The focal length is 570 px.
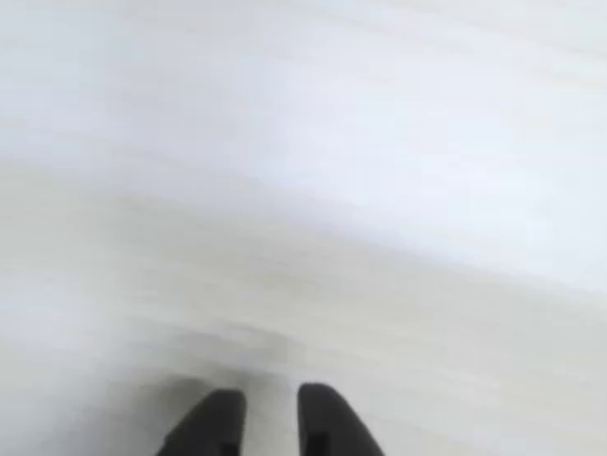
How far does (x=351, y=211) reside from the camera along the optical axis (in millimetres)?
134

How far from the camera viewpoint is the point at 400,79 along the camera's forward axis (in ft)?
0.448

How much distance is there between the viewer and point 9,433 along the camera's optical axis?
0.116m

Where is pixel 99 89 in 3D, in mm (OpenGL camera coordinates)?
(-44, 31, -120)

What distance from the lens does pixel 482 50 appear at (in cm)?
14.1

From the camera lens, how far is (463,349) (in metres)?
0.142

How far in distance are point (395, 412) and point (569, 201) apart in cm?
6.3

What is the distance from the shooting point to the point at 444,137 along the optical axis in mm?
139

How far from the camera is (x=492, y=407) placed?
0.144 meters

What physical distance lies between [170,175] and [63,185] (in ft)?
0.078

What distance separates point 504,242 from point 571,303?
2.2 cm

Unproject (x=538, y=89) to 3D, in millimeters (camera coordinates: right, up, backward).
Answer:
(53, 32, -145)

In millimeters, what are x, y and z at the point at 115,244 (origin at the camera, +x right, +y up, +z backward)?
(-41, -4, -121)

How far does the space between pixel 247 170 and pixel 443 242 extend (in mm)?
48

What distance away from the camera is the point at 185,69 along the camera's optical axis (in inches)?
4.90

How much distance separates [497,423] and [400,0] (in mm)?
100

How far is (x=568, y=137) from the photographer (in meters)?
0.147

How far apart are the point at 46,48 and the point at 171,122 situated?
3.2 centimetres
